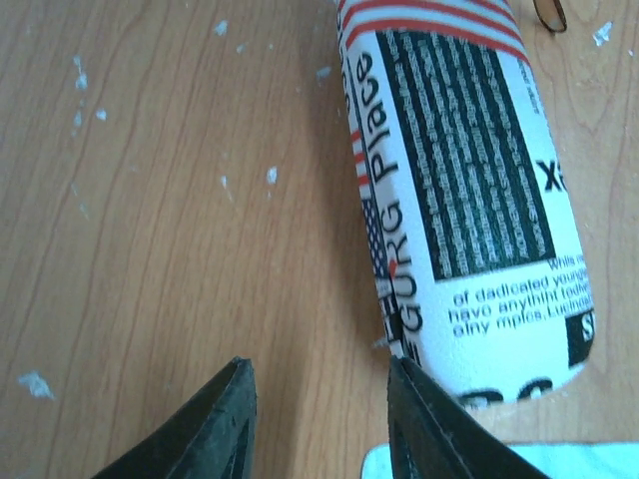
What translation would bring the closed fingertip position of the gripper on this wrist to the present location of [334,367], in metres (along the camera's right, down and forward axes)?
(0.005, 0.010, 0.041)

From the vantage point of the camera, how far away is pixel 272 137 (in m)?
0.15

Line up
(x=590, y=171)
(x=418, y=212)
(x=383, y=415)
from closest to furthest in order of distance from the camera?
(x=418, y=212) < (x=383, y=415) < (x=590, y=171)

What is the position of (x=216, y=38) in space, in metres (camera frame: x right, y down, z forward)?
(-0.041, -0.083, 0.159)

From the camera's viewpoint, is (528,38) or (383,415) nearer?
(383,415)

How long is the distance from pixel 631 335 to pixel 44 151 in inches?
9.07

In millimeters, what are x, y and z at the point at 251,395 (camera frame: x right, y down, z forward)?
(-16, 38, 96)

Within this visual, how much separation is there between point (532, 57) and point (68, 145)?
192 millimetres

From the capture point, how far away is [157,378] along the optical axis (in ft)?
0.44

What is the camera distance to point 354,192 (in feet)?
0.49

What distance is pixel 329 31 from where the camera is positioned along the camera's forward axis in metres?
0.16

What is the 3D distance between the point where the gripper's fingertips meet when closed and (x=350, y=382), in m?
0.04

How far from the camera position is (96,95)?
6.00 inches

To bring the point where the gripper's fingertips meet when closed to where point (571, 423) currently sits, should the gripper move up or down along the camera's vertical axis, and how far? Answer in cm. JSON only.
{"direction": "down", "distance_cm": 2.9}

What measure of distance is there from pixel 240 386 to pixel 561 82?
0.567ft

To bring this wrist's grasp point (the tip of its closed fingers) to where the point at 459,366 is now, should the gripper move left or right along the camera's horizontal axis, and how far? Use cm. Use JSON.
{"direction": "right", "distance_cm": 3.8}

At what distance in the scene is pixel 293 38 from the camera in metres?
0.16

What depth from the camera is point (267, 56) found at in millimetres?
159

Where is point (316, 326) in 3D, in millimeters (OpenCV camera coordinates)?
(0, 31, 139)

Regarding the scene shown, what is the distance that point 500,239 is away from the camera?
10.9 centimetres

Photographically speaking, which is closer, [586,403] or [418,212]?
[418,212]

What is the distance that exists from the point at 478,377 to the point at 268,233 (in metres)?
0.08

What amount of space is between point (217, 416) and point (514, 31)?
144mm

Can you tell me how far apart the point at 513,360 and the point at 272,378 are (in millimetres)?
76

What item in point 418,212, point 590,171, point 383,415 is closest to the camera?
point 418,212

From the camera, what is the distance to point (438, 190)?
110 mm
